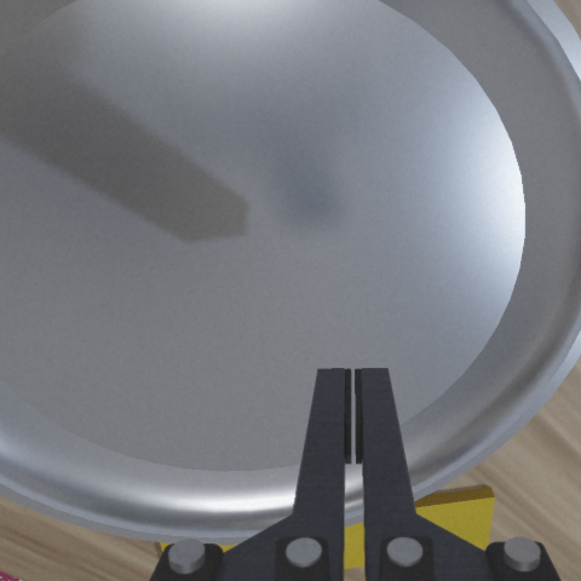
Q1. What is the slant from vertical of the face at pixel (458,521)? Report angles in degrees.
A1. 90

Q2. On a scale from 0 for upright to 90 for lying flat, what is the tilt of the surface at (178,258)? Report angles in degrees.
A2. 90

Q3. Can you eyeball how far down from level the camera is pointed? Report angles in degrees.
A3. 56

